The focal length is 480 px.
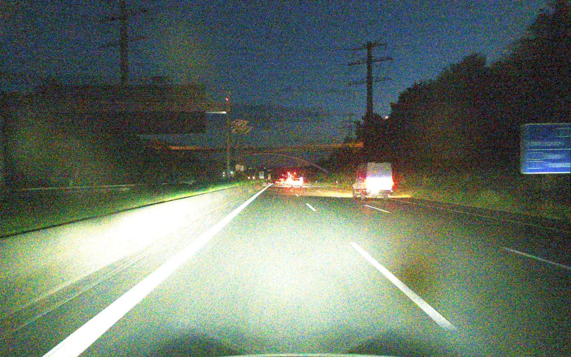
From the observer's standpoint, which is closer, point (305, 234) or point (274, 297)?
point (274, 297)

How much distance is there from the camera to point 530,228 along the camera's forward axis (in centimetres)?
1567

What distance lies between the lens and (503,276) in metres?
7.60

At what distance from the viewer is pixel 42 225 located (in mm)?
6496

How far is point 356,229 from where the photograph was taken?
14319 mm

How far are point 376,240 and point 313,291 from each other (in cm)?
583

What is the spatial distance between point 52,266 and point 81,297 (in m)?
0.77

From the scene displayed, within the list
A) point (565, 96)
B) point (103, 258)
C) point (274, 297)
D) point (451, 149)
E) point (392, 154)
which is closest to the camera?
point (274, 297)

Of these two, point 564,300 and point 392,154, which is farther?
point 392,154

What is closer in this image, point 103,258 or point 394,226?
point 103,258

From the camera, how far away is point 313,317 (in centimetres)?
533

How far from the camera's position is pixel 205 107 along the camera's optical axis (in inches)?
1643

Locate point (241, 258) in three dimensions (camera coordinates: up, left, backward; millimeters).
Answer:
(-1480, 911, -8987)

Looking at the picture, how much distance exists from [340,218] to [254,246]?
8.03m

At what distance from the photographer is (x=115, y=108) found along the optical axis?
4153 cm

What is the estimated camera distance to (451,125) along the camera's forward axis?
53081 millimetres

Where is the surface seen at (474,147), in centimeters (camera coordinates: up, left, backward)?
(255, -1732, -4508)

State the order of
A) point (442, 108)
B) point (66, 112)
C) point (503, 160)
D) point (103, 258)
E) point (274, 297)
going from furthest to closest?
point (442, 108), point (66, 112), point (503, 160), point (103, 258), point (274, 297)

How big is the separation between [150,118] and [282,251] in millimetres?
35919

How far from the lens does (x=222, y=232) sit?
43.4ft

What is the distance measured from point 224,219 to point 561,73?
36151mm

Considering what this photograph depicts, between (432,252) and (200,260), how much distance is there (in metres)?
4.81

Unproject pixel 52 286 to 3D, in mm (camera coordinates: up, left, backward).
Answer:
(-1352, 3032, -6130)
